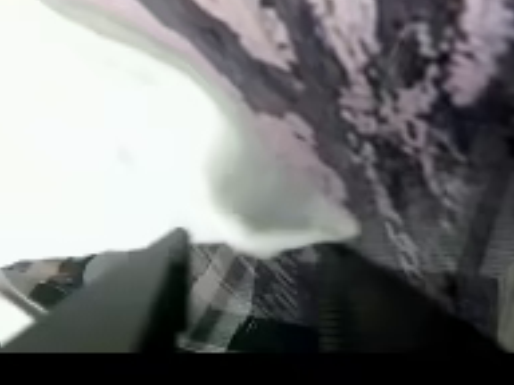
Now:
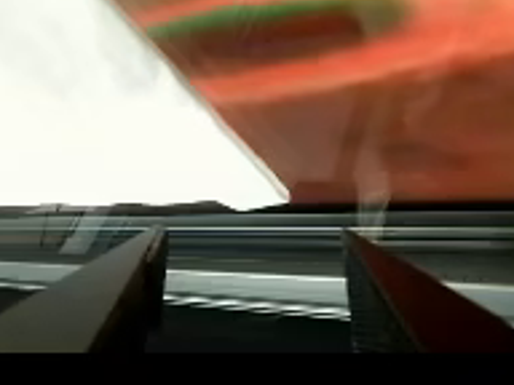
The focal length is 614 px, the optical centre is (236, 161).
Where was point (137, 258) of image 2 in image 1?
on the gripper
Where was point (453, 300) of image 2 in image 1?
on the gripper
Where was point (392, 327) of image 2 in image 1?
on the gripper
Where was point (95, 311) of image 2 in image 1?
on the gripper
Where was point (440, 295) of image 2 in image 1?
on the gripper
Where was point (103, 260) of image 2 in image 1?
on the gripper
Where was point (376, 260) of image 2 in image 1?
on the gripper
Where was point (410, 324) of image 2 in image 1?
on the gripper
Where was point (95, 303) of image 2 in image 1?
on the gripper
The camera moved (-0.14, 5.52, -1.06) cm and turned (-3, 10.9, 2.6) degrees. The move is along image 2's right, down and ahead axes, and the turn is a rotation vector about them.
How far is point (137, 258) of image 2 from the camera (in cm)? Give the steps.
Match in image 1: it moves with the camera, so can't triangulate
Depth by eye ~ 14.0 cm
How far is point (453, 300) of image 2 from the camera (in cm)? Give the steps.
Match in image 1: it moves with the camera, so can't triangulate
Depth by eye ~ 11.8 cm
